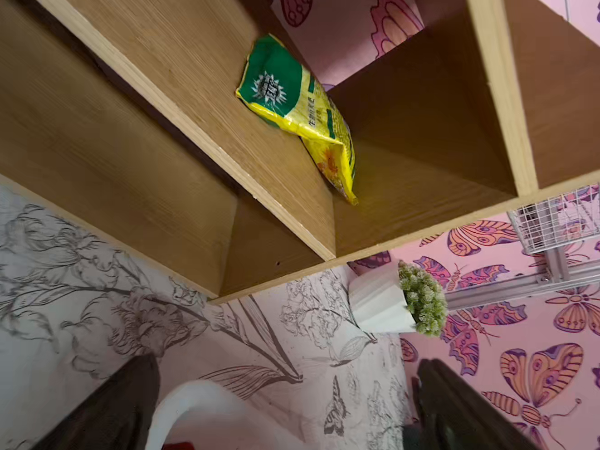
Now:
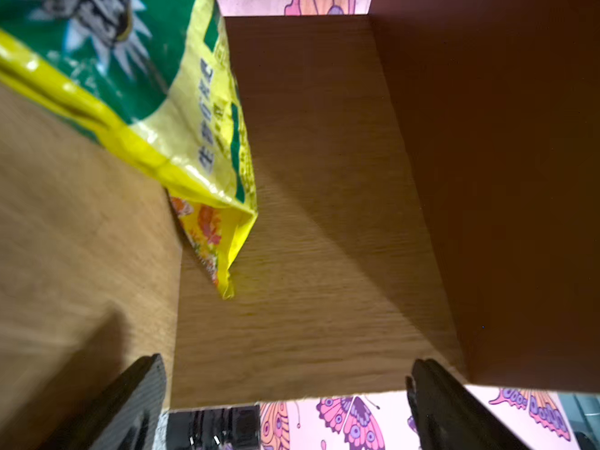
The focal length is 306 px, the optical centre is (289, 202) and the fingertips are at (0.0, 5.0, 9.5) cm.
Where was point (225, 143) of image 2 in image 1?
[323, 121]
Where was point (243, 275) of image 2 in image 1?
[362, 193]
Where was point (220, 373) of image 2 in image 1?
[357, 238]
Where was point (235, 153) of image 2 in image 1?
[330, 124]
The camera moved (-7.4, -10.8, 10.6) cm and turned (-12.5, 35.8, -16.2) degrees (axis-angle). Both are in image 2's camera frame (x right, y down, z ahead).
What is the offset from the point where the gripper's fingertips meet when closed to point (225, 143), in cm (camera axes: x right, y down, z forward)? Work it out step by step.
Same point in image 1: (323, 121)
Lens distortion: small
Corrected for the turn = (323, 121) rotated by (12.5, -35.8, 16.2) degrees = (152, 13)
Disparity in y = 13 - 143 = -130 px
Pixels from centre = 13 - 202 = -189 px
Depth = (focal length × move down - pixels from centre × move ahead) / disparity = (306 × (-10.8) - (-189) × 10.6) / (-130) = (-3304.8 - (-2003.4)) / (-130) = -1301.4 / (-130) = 10.0 cm
Right of the camera = (x - centre x) × depth / focal length = (225 - 289) × 10.0 / 306 = -2.1 cm
Down from the camera = (y - centre y) × depth / focal length = (143 - 202) × 10.0 / 306 = -1.9 cm
From the fingertips = (right, down, depth) - fingertips = (-2.1, -1.9, 10.0) - (0.0, 5.0, 9.5) = (-2.1, -6.9, 0.5) cm
If I closed now, would that point be between the fingertips? no
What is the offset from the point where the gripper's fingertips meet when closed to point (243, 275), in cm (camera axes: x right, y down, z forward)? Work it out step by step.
Same point in image 1: (362, 193)
Lens distortion: small
Corrected for the turn = (362, 193) rotated by (12.5, -35.8, 16.2) degrees = (174, 115)
Disparity in y = 115 - 275 = -160 px
Pixels from centre = 115 - 202 = -87 px
Depth = (focal length × move down - pixels from centre × move ahead) / disparity = (306 × (-10.8) - (-87) × 10.6) / (-160) = (-3304.8 - (-922.2)) / (-160) = -2382.6 / (-160) = 14.9 cm
Right of the camera ≈ -2.2 cm
Down from the camera ≈ 3.3 cm
From the fingertips = (right, down, depth) - fingertips = (-2.2, 3.3, 14.9) - (0.0, 5.0, 9.5) = (-2.2, -1.7, 5.4) cm
If I closed now, would that point be between the fingertips? no
